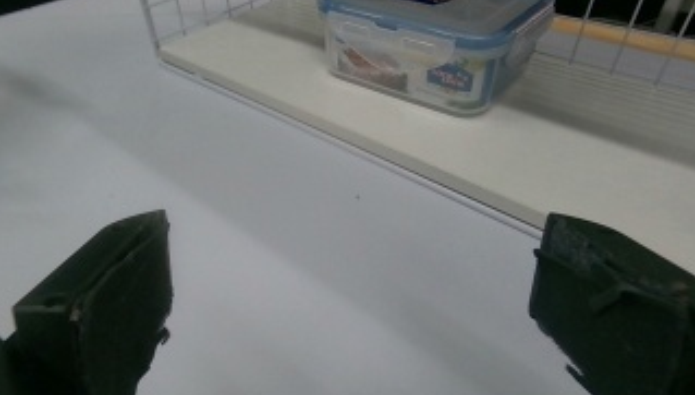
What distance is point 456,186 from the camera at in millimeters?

247

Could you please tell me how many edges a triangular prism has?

A triangular prism has nine edges.

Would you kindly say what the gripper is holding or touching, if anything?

The gripper does not appear to be holding anything; its jaws are open and empty.

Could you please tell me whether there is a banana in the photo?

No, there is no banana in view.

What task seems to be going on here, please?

Possibly approaching a shelf to pick something up.

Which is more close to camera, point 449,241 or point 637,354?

point 637,354

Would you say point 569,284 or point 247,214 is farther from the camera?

point 247,214

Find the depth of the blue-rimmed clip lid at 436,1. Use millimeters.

284

